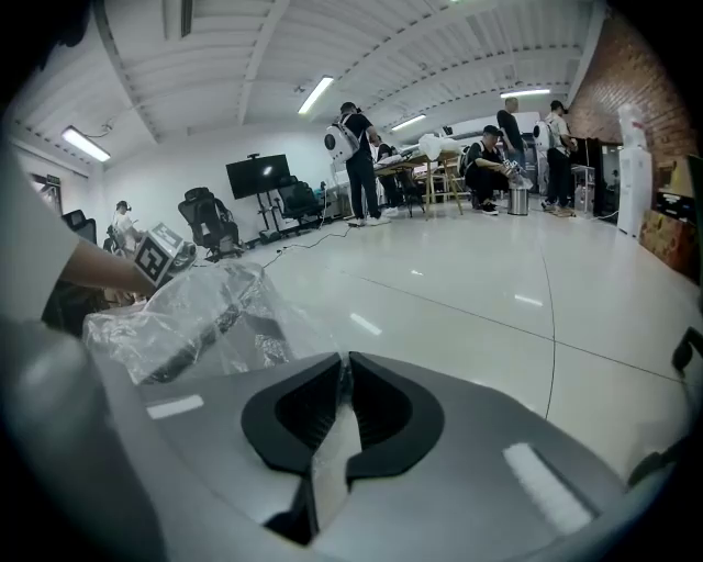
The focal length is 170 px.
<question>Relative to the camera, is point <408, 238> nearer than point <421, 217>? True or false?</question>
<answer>True</answer>
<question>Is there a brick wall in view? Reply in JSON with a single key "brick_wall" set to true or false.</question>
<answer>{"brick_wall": true}</answer>
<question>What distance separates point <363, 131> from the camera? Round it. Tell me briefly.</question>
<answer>From the lens, point <363, 131> is about 5 ft away.</answer>
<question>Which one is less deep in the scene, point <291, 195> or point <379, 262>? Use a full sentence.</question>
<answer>Point <291, 195> and point <379, 262> differ in depth, and the closer of them is point <379, 262>.</answer>
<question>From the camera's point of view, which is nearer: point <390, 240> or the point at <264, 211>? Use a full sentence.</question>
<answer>Looking at point <390, 240> and the point at <264, 211>, the camera sits closer to point <390, 240>.</answer>
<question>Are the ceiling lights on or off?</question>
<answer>On</answer>
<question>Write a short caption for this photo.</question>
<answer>Gripper's view of a busy workshop</answer>
